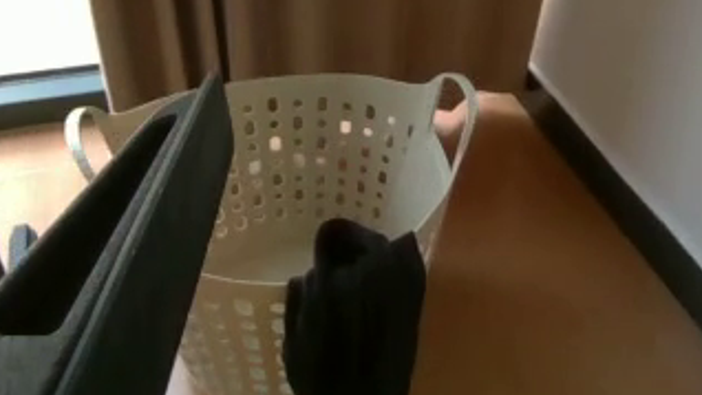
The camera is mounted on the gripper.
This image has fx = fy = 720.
The spot at pixel (652,135) lies at roughly 110.4 centimetres from the camera.
Measured in 3D, the distance from the spot at pixel (365,58) to the spot at pixel (592,252) is 53.9 centimetres.
Between the spot at pixel (285,356) and the spot at pixel (639,316), the greater distance from the camera belongs to the spot at pixel (639,316).
Going straight from the spot at pixel (285,356) to the spot at pixel (113,5) covers 65.7 centimetres.
Looking at the spot at pixel (592,252) and the spot at pixel (493,102), what sits nearer the lens is the spot at pixel (592,252).
The distance of the spot at pixel (652,135) from the spot at pixel (639,316) is about 29.4 centimetres.
